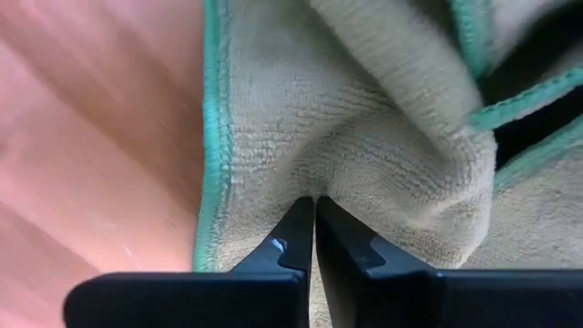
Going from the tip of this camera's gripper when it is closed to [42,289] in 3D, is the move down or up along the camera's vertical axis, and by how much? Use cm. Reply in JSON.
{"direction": "down", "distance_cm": 2.1}

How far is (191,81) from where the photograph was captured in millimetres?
86

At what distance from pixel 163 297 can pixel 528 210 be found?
0.123m

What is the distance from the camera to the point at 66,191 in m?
0.084

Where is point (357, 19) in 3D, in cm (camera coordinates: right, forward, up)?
(1.7, 7.3, 3.5)

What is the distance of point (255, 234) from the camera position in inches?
3.94

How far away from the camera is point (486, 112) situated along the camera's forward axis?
0.079 meters

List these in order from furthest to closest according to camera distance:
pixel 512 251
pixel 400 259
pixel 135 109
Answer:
pixel 512 251
pixel 135 109
pixel 400 259

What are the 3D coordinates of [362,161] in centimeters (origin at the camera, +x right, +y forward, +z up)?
(2.3, 9.4, 0.0)

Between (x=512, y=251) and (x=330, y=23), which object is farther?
(x=512, y=251)

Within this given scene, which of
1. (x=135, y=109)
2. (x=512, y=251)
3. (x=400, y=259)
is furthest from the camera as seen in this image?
(x=512, y=251)

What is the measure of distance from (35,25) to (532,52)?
12.8 cm

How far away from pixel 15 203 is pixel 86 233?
0.063ft

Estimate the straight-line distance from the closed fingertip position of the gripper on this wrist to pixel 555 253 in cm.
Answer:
9.2

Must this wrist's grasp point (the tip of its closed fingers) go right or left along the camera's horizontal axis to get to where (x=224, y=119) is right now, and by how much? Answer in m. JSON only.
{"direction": "left", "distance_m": 0.029}

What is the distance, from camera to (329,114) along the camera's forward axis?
0.283ft

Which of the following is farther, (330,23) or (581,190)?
(581,190)

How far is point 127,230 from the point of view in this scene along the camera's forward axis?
0.094 meters

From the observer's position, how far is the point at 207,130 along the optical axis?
83 mm

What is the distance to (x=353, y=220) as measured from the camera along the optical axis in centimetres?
8.3

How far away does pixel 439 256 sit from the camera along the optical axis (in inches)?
4.03

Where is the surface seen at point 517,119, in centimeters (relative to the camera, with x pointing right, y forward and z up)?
(6.8, 8.7, 1.3)

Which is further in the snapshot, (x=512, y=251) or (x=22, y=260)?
(x=512, y=251)

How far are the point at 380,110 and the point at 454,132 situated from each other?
0.021 m

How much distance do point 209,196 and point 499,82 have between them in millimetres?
90

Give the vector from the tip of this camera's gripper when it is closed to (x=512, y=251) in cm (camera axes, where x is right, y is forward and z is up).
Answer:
(7.5, 0.3, -1.6)

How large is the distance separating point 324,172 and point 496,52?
0.058m
